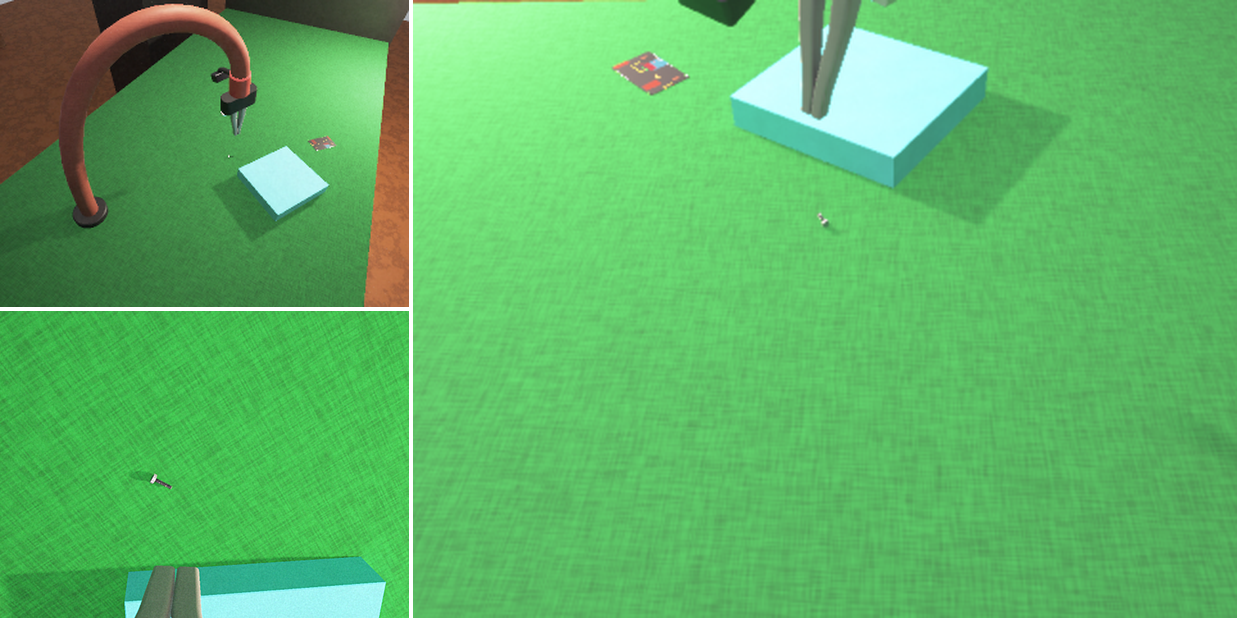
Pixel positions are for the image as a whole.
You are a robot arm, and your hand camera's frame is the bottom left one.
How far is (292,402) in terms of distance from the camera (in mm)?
253

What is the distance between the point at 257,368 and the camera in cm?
24.2

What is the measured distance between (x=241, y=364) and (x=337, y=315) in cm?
7.3

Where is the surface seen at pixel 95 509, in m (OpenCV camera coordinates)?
(-0.082, 0.034, 0.259)

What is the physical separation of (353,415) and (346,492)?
62 millimetres

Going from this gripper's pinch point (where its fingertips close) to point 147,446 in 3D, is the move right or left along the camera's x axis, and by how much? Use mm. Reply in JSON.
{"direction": "left", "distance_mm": 28}

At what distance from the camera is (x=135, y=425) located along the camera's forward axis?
0.244 meters

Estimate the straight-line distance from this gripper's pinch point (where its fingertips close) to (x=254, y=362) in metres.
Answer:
0.156

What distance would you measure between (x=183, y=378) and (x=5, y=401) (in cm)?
11.8

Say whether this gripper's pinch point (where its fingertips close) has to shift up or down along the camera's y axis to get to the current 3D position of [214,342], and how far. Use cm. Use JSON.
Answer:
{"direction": "up", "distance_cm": 13.2}

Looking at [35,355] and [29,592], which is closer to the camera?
[35,355]

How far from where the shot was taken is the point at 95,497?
0.841 feet

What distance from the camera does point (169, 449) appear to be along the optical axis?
252 millimetres

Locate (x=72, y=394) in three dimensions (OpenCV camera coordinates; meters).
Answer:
(-0.088, -0.047, 0.232)

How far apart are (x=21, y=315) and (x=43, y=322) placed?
0.52 inches

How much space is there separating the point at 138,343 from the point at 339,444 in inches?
6.48

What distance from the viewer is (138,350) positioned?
0.752 ft

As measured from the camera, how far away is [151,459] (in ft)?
0.830

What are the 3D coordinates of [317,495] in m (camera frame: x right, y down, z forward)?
(0.091, 0.025, 0.279)

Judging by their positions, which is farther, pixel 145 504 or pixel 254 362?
pixel 145 504

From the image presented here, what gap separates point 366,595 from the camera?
0.269m

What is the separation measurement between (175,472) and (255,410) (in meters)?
0.074

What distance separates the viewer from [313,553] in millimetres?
296

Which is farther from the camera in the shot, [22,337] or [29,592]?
[29,592]

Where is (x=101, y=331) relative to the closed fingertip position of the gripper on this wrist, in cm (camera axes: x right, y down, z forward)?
(-5.3, -13.6, 6.8)
